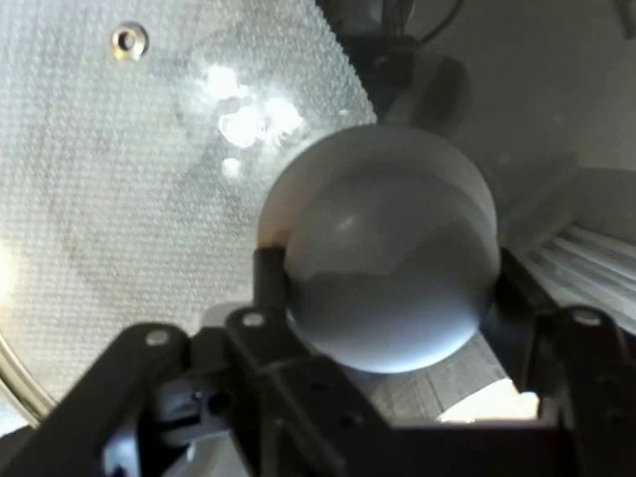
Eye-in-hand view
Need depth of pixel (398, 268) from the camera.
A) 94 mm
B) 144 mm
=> B)
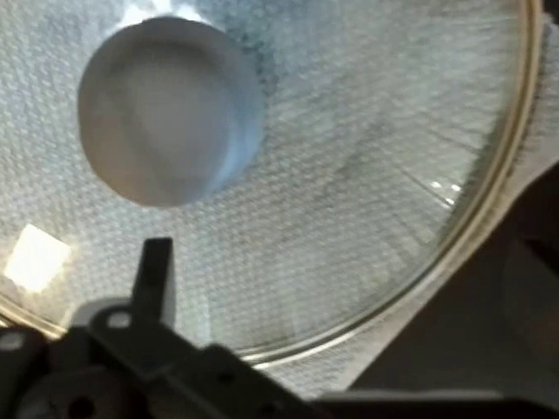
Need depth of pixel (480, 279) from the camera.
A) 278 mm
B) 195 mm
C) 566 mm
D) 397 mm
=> A)
